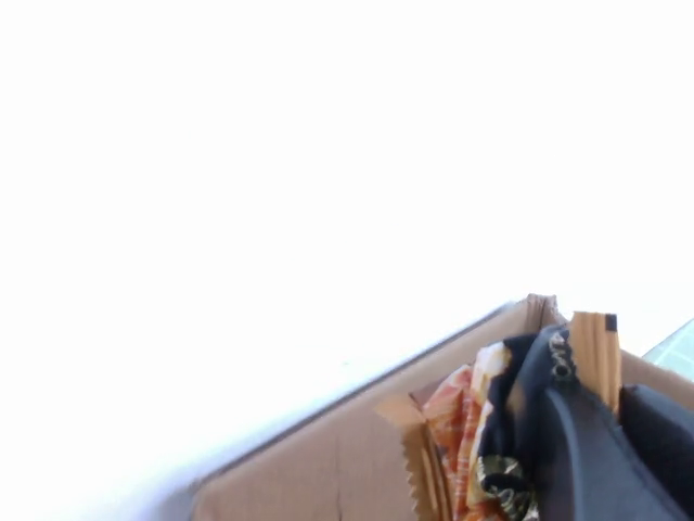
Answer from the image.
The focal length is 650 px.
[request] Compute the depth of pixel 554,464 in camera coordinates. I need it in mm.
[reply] It's roughly 101 mm from the lens.
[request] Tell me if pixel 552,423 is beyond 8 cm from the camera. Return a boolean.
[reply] true
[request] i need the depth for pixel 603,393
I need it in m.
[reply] Roughly 0.104 m.
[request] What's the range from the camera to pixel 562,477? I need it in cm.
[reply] Its depth is about 9.6 cm.
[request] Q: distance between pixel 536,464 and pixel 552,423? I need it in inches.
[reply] Roughly 0.5 in in a straight line.
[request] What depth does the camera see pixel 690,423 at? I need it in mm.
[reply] Estimated at 95 mm.
